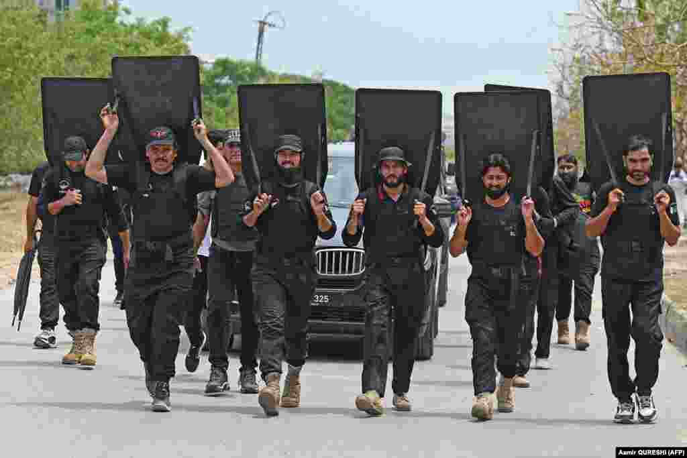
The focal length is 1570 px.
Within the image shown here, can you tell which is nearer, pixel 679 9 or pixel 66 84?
pixel 66 84

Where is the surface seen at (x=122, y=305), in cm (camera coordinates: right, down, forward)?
(-205, 71, 1451)

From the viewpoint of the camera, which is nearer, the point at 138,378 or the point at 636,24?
the point at 138,378

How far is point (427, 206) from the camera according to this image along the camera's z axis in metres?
10.9

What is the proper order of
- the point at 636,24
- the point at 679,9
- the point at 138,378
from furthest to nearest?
1. the point at 636,24
2. the point at 679,9
3. the point at 138,378

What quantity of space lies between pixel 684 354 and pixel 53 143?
665 cm

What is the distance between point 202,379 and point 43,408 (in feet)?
7.18

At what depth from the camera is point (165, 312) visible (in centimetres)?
1083

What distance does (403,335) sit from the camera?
11117 mm

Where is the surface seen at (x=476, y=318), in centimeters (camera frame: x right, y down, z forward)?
(93, 62, 1093)

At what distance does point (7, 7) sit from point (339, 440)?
113 feet

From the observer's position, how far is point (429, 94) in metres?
11.4

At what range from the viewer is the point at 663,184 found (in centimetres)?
1059

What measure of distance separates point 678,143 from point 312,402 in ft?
113

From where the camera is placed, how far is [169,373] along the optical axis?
35.3 feet

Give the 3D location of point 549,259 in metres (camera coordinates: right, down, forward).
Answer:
(1.86, 0.27, 14.17)

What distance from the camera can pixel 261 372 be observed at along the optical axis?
35.6ft

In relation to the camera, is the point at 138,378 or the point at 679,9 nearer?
the point at 138,378

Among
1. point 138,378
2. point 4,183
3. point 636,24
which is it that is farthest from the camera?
point 4,183

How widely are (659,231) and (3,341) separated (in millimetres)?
7058

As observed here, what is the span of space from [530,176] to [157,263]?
2740 millimetres

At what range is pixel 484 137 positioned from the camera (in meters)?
11.4

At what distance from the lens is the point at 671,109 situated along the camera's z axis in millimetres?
10797
